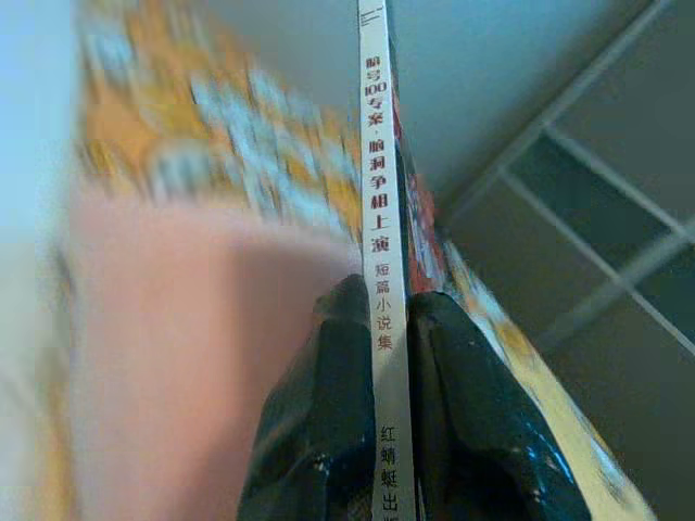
Range to the spot at pixel (463, 372)? Tell me briefly. About 0.067 m.
Quick one: depth of the spot at pixel (459, 354)? Tell me briefly. About 0.071 m.
In terms of depth, which comes first from the camera: the spot at pixel (367, 280) or the spot at pixel (43, 323)? Tell me briefly. Should be the spot at pixel (367, 280).
How far off is the spot at pixel (462, 401) from whoever took this picture? Answer in a sentence. I'd estimate 0.064 m.
Compare the depth of the spot at pixel (596, 453) and the spot at pixel (391, 386); which is closer to the camera? Tell me briefly. The spot at pixel (391, 386).
